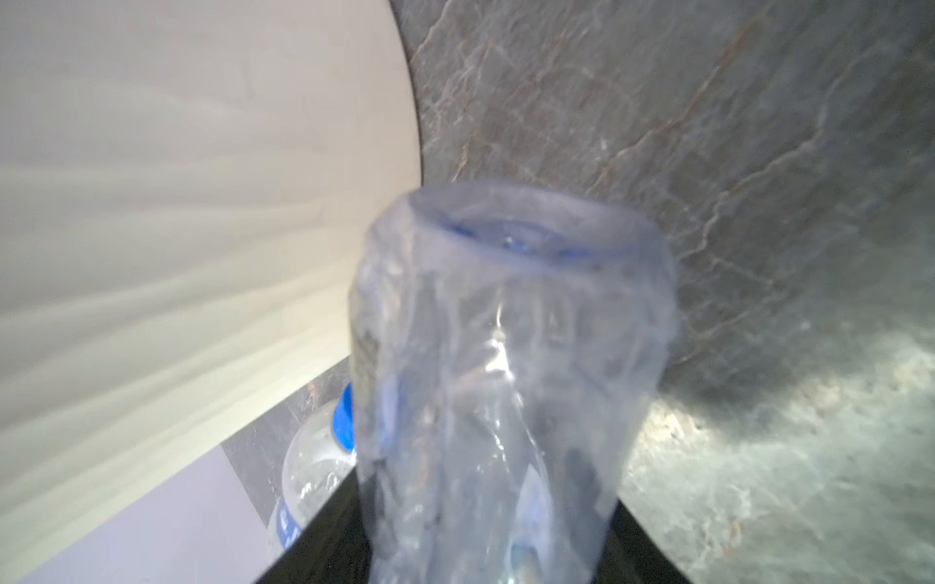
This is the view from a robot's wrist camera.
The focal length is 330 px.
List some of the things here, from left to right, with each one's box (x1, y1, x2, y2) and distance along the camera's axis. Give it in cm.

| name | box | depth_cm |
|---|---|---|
| white lampshade | [0, 0, 420, 582] | 6.7 |
| plastic bottle | [268, 384, 356, 556] | 15.9 |

